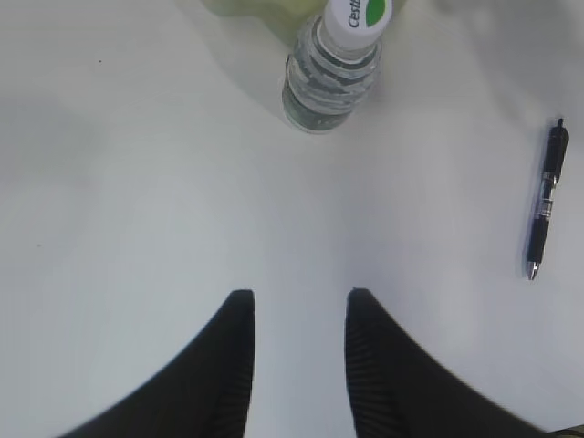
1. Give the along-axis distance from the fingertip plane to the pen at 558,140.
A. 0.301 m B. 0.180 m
A. 0.301 m
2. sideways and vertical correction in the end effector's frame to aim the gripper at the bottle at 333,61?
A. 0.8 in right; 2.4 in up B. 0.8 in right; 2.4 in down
A. 0.8 in right; 2.4 in up
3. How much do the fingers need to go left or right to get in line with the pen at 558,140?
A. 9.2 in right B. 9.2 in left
A. 9.2 in right
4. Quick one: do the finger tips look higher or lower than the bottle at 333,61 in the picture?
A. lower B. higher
A. lower
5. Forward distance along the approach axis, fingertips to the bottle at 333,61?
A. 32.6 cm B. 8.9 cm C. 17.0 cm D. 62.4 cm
C. 17.0 cm
